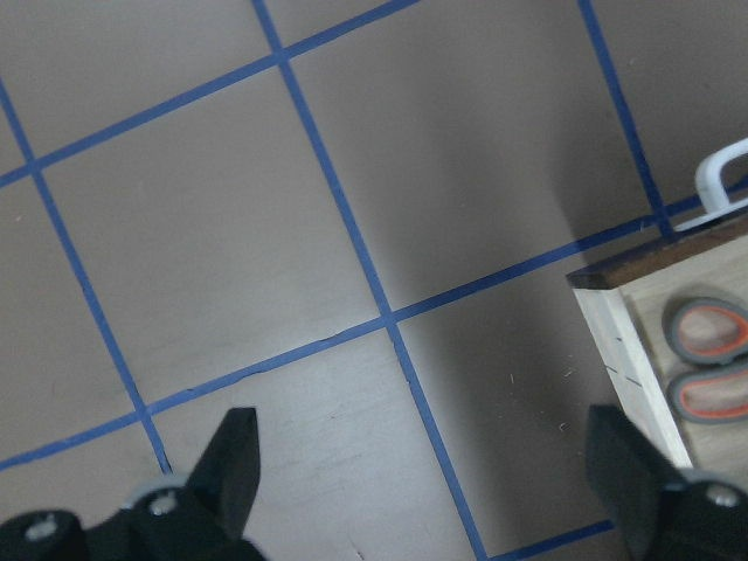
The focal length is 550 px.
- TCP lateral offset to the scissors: Right 17.8 centimetres.
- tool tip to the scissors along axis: 16.9 centimetres.
